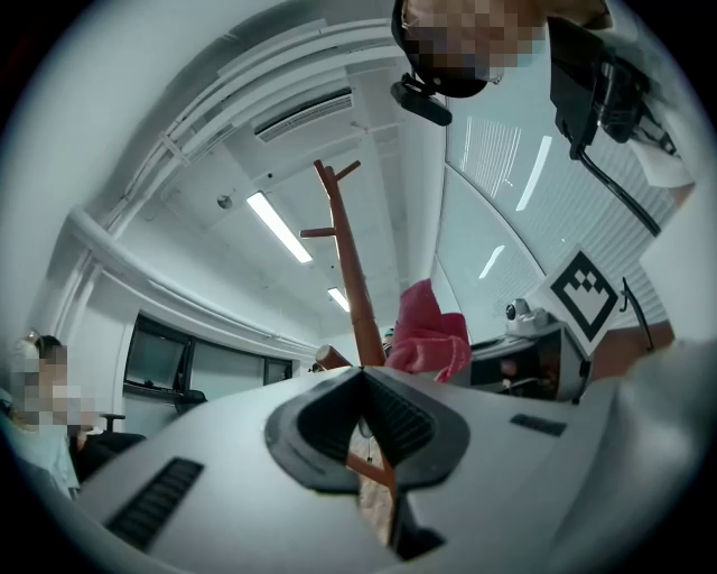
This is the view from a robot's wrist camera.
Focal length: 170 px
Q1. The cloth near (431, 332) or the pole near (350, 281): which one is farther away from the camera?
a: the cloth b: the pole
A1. b

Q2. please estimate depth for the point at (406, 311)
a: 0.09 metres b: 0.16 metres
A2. b

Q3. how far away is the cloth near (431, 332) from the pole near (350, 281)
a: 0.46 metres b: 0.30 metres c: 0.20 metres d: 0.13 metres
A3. d

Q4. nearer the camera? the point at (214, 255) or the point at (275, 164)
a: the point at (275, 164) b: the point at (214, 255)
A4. a

